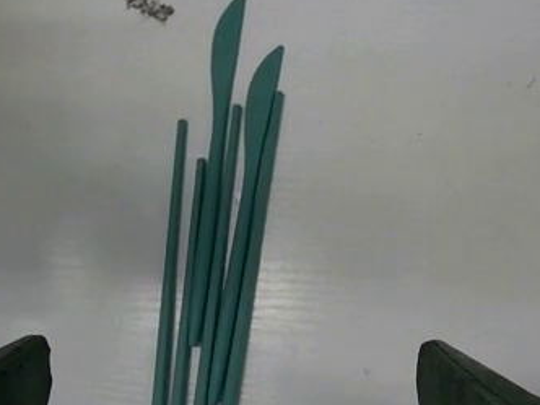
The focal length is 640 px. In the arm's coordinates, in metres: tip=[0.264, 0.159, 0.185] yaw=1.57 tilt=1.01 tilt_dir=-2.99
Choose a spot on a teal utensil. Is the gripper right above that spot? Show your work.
Teal utensil: at (228, 31)
Where the gripper would land: (327, 353)
Error right in the image ≈ -0.050 m
Error up in the image ≈ 0.171 m
Image right, in the arm's axes = (cos(yaw), sin(yaw)) = (cos(1.57), sin(1.57)) = (0.001, 1.000)
Image up, in the arm's axes = (-sin(yaw), cos(yaw)) = (-1.000, 0.001)
Move = error right × image right + error up × image up = -0.050 × (0.001, 1.000) + 0.171 × (-1.000, 0.001) = (-0.171, -0.050) m
New position = tip + move = (0.264, 0.159) + (-0.171, -0.050) = (0.093, 0.109) m
Distance to move = √((-0.171)² + (-0.050)²) = 0.178 m
Lined up (within 0.02 m)? 0.178 ≥ 0.02, so no
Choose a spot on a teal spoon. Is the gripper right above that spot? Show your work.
Teal spoon: at (267, 74)
Where the gripper would land: (327, 353)
Error right in the image ≈ -0.029 m
Error up in the image ≈ 0.145 m
Image right, in the arm's axes = (cos(yaw), sin(yaw)) = (cos(1.57), sin(1.57)) = (0.001, 1.000)
Image up, in the arm's axes = (-sin(yaw), cos(yaw)) = (-1.000, 0.001)
Move = error right × image right + error up × image up = -0.029 × (0.001, 1.000) + 0.145 × (-1.000, 0.001) = (-0.145, -0.029) m
New position = tip + move = (0.264, 0.159) + (-0.145, -0.029) = (0.119, 0.130) m
Distance to move = √((-0.145)² + (-0.029)²) = 0.148 m
Lined up (within 0.02 m)? 0.148 ≥ 0.02, so no
